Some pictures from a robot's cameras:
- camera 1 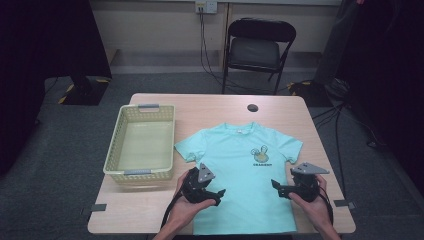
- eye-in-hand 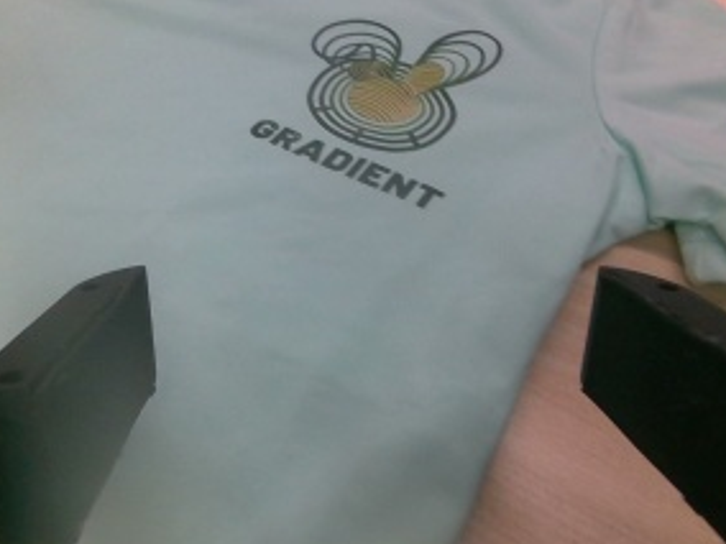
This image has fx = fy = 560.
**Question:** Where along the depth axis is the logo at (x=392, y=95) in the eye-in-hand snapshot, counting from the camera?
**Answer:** 20.0cm

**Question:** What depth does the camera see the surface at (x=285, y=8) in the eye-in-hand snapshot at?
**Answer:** 22.3cm

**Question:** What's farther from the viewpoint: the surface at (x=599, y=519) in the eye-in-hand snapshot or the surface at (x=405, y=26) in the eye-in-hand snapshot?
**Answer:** the surface at (x=405, y=26) in the eye-in-hand snapshot

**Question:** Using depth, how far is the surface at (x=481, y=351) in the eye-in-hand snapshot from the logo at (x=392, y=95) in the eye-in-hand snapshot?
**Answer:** 10.2cm

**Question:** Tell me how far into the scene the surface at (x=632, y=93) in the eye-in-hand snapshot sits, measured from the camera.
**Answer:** 20.5cm

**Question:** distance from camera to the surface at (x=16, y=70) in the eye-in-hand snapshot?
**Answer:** 19.7cm

